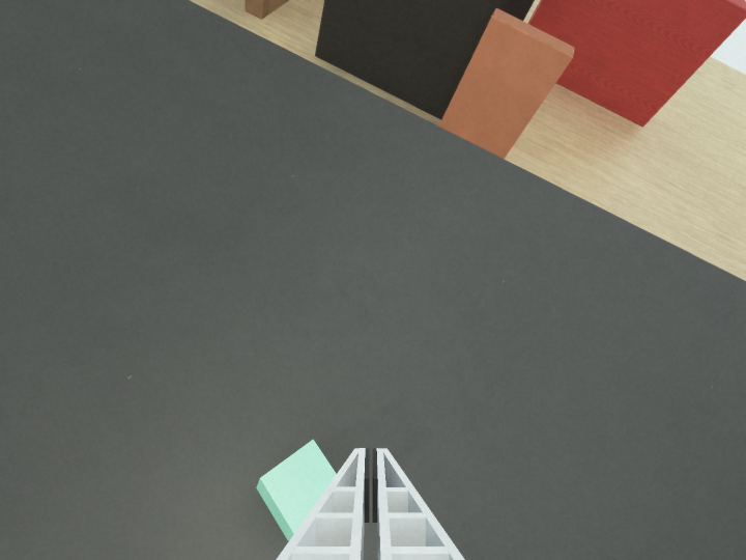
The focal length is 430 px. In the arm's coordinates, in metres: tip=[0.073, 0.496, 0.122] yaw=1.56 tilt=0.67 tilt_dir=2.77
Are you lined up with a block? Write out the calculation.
Block: at (295, 486)
Going straight down, the gripper lands at: (313, 508)
Error right in the picture ≈ -0.010 m
Error up in the picture ≈ 0.010 m
Picture right, in the arm's axes = (cos(yaw), sin(yaw)) = (cos(1.56), sin(1.56)) = (0.011, 1.000)
Picture up, in the arm's axes = (-sin(yaw), cos(yaw)) = (-1.000, 0.011)
Move = error right × picture right + error up × picture up = -0.010 × (0.011, 1.000) + 0.010 × (-1.000, 0.011) = (-0.010, -0.010) m
New position = tip + move = (0.073, 0.496) + (-0.010, -0.010) = (0.063, 0.486) m
Distance to move = √((-0.010)² + (-0.010)²) = 0.014 m
Lined up (within 0.02 m)? 0.014 < 0.02, so yes
